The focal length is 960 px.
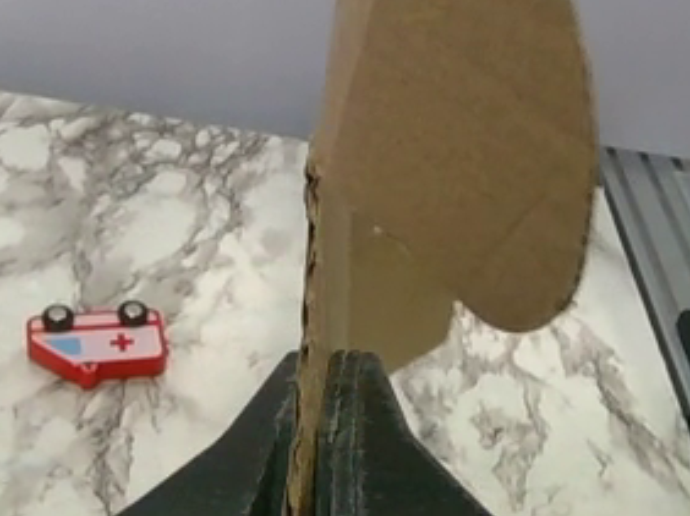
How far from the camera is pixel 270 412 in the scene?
117 millimetres

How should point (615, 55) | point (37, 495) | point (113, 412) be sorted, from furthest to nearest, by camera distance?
point (615, 55)
point (113, 412)
point (37, 495)

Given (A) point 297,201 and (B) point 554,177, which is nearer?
(B) point 554,177

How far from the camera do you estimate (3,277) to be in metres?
0.560

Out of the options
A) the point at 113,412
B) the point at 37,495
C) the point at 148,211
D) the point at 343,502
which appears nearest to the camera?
the point at 343,502

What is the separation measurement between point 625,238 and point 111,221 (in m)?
0.370

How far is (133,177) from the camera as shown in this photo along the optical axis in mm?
663

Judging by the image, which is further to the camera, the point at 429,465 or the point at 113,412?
the point at 113,412

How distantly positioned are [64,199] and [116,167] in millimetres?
52

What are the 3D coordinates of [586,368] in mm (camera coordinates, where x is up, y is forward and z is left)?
(-68, 586, -148)

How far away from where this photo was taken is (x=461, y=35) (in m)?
0.103

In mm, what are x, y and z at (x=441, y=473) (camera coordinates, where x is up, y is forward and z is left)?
(-21, 95, -10)

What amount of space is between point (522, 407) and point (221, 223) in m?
0.230

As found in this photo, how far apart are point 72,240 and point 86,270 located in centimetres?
2.9

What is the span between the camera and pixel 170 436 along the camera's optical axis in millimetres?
487

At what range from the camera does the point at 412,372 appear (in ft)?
1.814

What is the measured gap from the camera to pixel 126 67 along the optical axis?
0.760 meters

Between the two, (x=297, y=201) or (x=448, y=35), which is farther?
(x=297, y=201)

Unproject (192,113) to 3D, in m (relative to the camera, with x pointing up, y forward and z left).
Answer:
(0.117, 0.782, 0.124)

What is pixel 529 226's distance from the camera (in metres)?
0.107

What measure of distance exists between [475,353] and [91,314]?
0.225m

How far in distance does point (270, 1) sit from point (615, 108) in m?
0.292

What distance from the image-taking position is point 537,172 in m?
0.105
